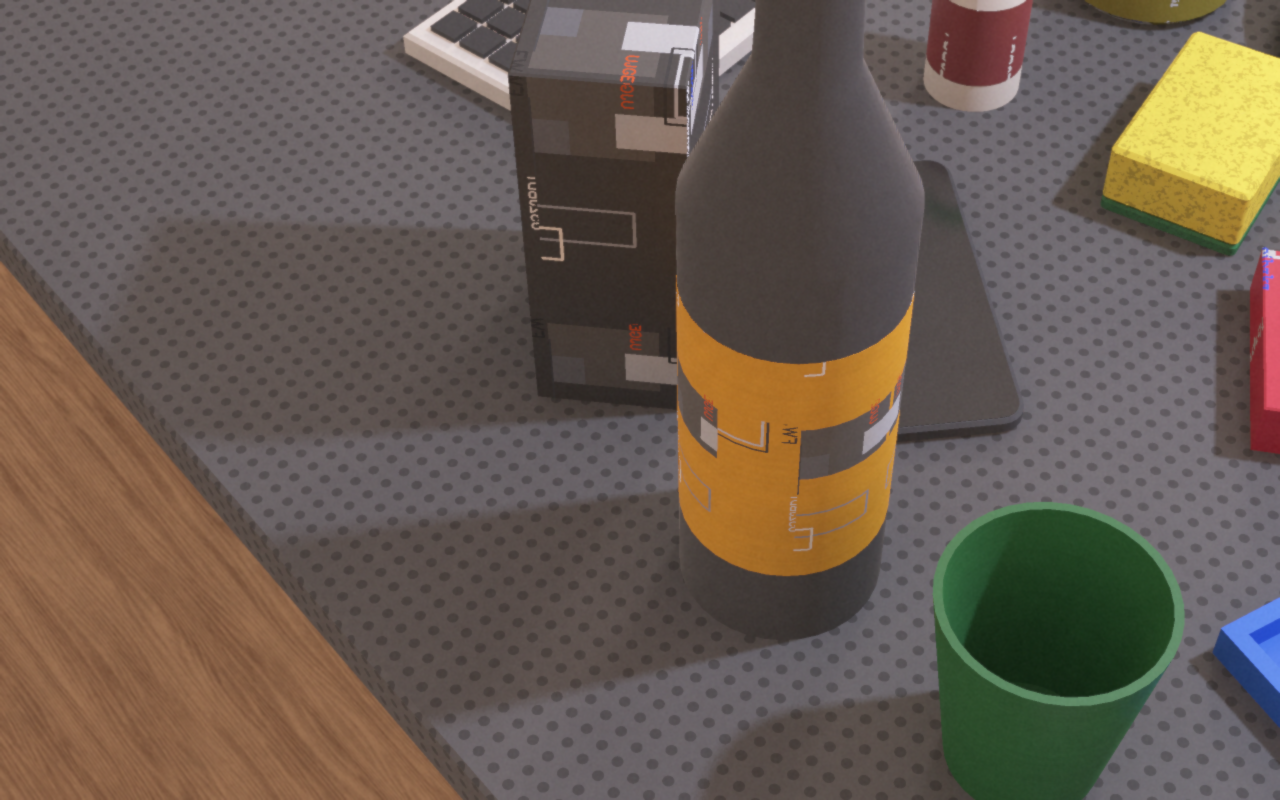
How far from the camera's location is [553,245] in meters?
0.711

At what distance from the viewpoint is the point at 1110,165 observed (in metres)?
0.825

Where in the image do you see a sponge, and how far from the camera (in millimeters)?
[1202,146], 817 millimeters

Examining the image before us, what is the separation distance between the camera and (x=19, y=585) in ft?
6.204

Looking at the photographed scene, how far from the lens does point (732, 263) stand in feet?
1.844

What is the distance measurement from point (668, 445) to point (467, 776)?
0.537 feet

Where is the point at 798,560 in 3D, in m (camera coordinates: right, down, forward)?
(0.055, 0.056, 0.661)

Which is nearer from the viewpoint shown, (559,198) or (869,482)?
(869,482)

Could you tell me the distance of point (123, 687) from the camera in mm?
1809

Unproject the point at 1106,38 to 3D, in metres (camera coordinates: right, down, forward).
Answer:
(0.226, -0.175, 0.923)

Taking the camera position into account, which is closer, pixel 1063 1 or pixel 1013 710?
pixel 1013 710

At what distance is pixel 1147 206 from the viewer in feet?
2.717

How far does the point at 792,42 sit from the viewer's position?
0.521 m

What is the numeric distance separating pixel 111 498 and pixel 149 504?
0.137 ft

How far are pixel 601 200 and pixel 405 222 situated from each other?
0.599 ft

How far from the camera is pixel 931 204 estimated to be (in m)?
0.836

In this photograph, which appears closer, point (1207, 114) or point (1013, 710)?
point (1013, 710)

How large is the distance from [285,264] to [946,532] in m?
0.311
